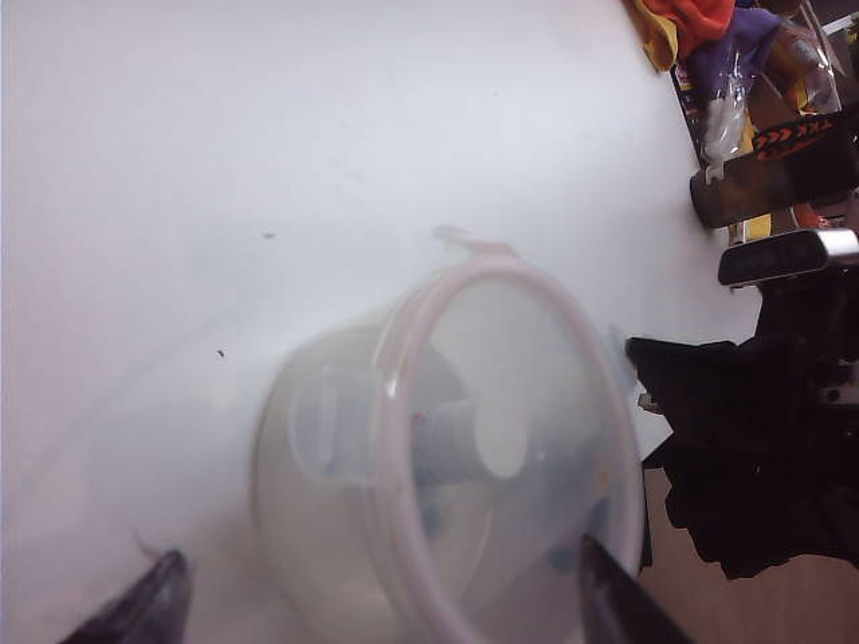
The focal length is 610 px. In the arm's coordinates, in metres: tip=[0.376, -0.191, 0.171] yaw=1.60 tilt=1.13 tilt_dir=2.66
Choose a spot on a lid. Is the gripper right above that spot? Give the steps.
Lid: pixel (458, 553)
Spot straight below the gripper: (71, 567)
Gap right in the picture ≈ 0.149 m
Gap up in the picture ≈ 0.012 m
Picture right, in the arm's axes = (cos(yaw), sin(yaw)) = (cos(1.60), sin(1.60)) = (-0.029, 1.000)
Picture up, in the arm's axes = (-sin(yaw), cos(yaw)) = (-1.000, -0.029)
Move = gap right × picture right + gap up × picture up = 0.149 × (-0.029, 1.000) + 0.012 × (-1.000, -0.029) = (-0.016, 0.149) m
Goal = tip + move = (0.376, -0.191) + (-0.016, 0.149) = (0.360, -0.042) m
Length of the move = √((-0.016)² + 0.149²) = 0.150 m
Lined up (within 0.02 m)? 0.150 ≥ 0.02, so no
